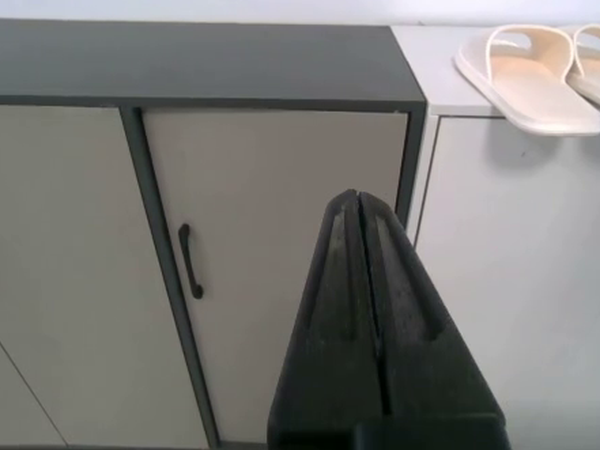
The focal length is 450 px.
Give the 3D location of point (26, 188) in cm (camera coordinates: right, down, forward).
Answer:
(-22.4, -3.0, 37.7)

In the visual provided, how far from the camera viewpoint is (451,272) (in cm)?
41.5

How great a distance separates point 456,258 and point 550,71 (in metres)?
0.173

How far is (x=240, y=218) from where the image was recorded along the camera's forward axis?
0.388 metres

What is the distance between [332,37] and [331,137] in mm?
171

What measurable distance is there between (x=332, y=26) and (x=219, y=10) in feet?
0.420

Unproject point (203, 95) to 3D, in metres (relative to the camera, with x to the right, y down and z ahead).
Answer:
(-0.070, -0.094, 0.328)

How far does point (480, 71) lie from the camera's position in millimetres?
330

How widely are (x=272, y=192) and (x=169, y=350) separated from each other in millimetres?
246

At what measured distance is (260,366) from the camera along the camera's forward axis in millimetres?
524

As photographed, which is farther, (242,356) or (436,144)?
(242,356)

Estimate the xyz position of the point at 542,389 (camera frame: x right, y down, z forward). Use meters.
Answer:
(0.307, 0.209, 0.547)

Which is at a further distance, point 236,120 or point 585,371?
point 585,371

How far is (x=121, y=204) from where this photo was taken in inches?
15.05

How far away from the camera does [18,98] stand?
1.096 feet

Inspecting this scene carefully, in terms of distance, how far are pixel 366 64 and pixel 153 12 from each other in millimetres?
274

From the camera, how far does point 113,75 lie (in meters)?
0.363

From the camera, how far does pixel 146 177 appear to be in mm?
365

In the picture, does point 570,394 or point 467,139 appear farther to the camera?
point 570,394

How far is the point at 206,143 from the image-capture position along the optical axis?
345mm

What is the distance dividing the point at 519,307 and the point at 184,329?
350 millimetres
